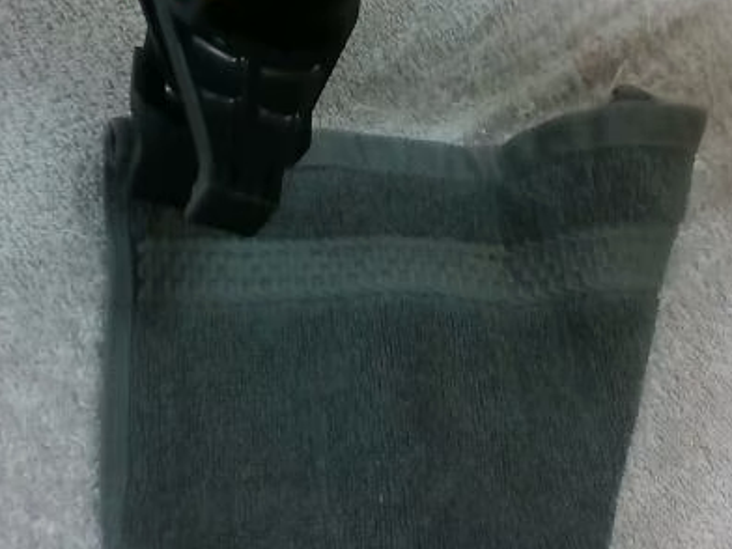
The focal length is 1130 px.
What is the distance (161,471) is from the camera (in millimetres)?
332

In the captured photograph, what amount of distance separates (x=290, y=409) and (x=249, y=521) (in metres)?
0.04

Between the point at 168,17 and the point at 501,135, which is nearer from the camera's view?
the point at 168,17

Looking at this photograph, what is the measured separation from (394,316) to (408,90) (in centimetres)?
8.9

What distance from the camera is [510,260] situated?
38.7 cm

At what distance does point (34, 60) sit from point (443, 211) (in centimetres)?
14.2

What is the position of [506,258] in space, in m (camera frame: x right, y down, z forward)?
(0.048, -0.005, 0.387)

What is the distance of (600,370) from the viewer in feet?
1.24

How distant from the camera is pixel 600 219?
15.72 inches

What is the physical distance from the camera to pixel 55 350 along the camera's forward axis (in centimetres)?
34.0

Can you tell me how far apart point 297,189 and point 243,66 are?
9.5 cm

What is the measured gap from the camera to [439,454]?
0.35 metres

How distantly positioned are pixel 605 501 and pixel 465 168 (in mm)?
123

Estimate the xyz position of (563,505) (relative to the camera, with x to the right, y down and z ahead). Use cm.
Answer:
(6.2, 7.3, 35.5)

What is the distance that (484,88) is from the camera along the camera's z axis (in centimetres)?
41.5

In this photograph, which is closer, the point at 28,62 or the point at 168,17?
the point at 168,17

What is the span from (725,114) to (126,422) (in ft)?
0.84

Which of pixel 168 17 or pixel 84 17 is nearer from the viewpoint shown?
pixel 168 17

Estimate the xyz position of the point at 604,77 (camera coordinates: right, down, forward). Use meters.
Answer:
(0.091, -0.075, 0.430)

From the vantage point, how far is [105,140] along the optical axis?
0.37 m

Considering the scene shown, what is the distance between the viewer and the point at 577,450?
0.36 metres
